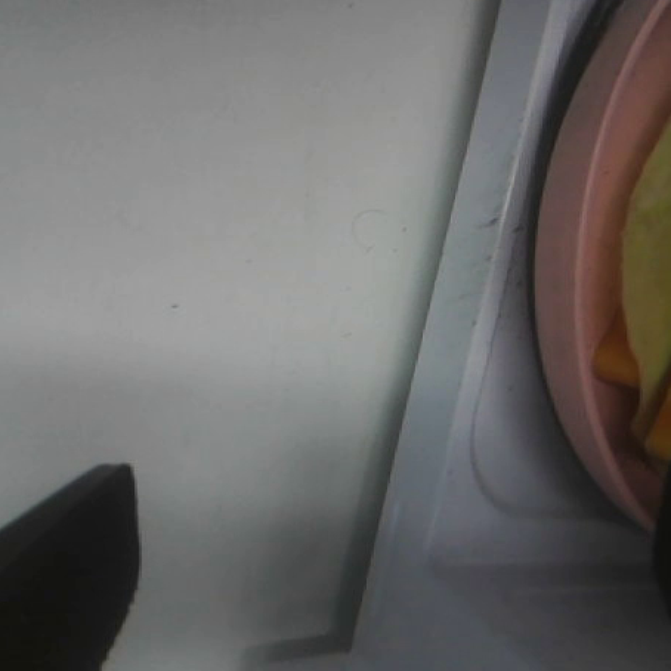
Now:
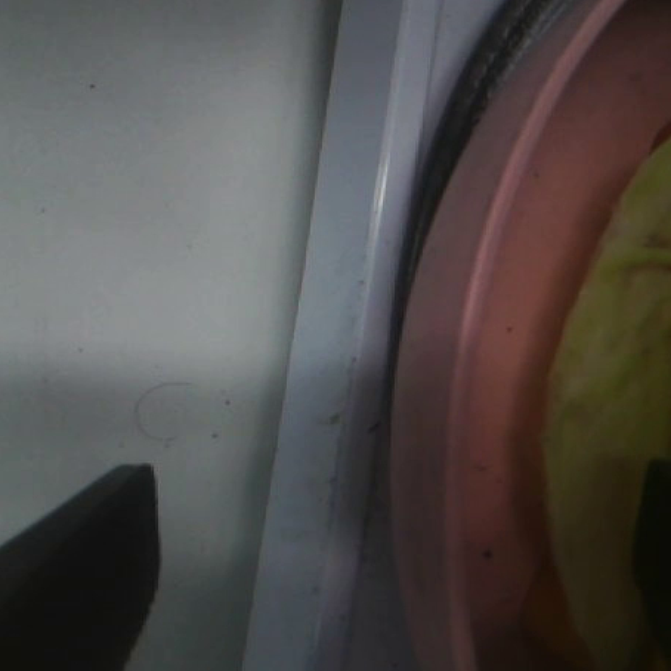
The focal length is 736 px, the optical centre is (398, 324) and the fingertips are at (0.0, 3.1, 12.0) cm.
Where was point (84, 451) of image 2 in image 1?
[322, 244]
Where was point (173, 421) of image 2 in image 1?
[373, 235]
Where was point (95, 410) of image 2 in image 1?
[330, 218]
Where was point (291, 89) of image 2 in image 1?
[467, 4]
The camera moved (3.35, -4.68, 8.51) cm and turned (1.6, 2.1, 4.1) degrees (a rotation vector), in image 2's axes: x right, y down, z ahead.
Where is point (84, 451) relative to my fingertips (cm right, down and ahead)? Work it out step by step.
Same point in image 1: (322, 244)
Lens distortion: small
With the camera's turn undone = (322, 244) rotated by (-1.6, -2.1, -4.1) degrees = (290, 271)
Disparity in x = 290 - 84 = 206 px
Pixels from centre = 290 - 398 = -108 px
Depth = (focal length × move right - pixels from centre × move ahead) / disparity = (736 × 3.35 - (-108) × 8.51) / 206 = (2465.6 - (-919.08)) / 206 = 3384.68 / 206 = 16.4 cm
Right of the camera = (x - centre x) × depth / focal length = (84 - 398) × 16.4 / 736 = -7.0 cm
Down from the camera = (y - centre y) × depth / focal length = (451 - 324) × 16.4 / 736 = 2.8 cm
From the fingertips = (right, down, depth) - fingertips = (-7.0, 2.8, 16.4) - (0.0, 3.1, 12.0) = (-7.0, -0.3, 4.4) cm
Between the fingers? no
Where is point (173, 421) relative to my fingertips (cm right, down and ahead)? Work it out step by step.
Same point in image 1: (373, 235)
Lens distortion: small
With the camera's turn undone = (373, 235) rotated by (-1.6, -2.1, -4.1) degrees = (341, 259)
Disparity in x = 341 - 173 = 168 px
Pixels from centre = 341 - 398 = -57 px
Depth = (focal length × move right - pixels from centre × move ahead) / disparity = (736 × 3.35 - (-57) × 8.51) / 168 = (2465.6 - (-485.07)) / 168 = 2950.67 / 168 = 17.6 cm
Right of the camera = (x - centre x) × depth / focal length = (173 - 398) × 17.6 / 736 = -5.4 cm
Down from the camera = (y - centre y) × depth / focal length = (421 - 324) × 17.6 / 736 = 2.3 cm
From the fingertips = (right, down, depth) - fingertips = (-5.4, 2.3, 17.6) - (0.0, 3.1, 12.0) = (-5.4, -0.8, 5.6) cm
Between the fingers? no
